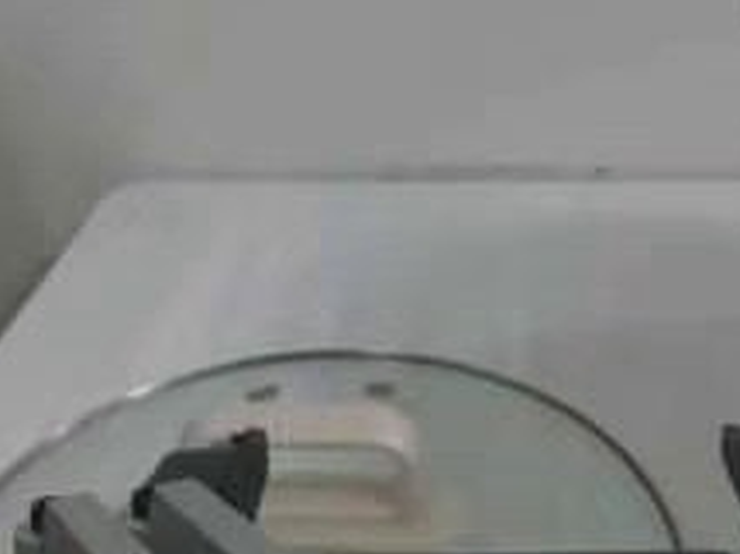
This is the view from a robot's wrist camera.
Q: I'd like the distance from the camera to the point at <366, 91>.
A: roughly 72.0 cm
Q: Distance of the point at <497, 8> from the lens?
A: roughly 68.5 cm
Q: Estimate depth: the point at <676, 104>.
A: roughly 70.3 cm
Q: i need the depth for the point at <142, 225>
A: roughly 70.3 cm
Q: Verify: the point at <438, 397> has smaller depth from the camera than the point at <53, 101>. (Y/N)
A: Y
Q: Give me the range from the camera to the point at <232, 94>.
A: roughly 72.9 cm
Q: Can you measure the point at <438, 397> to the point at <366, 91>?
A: roughly 26.5 cm
